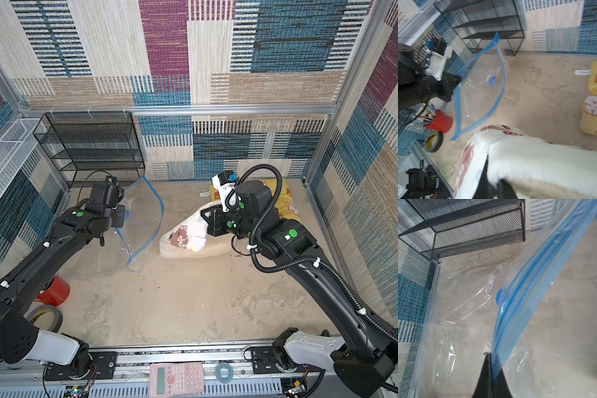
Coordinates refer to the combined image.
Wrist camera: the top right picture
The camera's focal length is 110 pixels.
[INFO] distance camera to the spot at pixel [540, 106] (inches): 18
[INFO] the spot at pixel [476, 19] to the spot at pixel [439, 116] straight line (inches): 22
[INFO] greater camera distance (the spot at pixel [476, 19], the spot at pixel [454, 9]): spot at pixel [476, 19]
[INFO] estimated 3D distance, the spot at pixel [411, 151] to the spot at pixel [454, 9] (inches): 30
[INFO] depth reading for the spot at pixel [454, 58] (inches): 30
[INFO] farther item, the spot at pixel [411, 151] vs the spot at pixel [439, 116]: spot at pixel [411, 151]
[INFO] distance camera to the spot at pixel [463, 16] (inches): 26
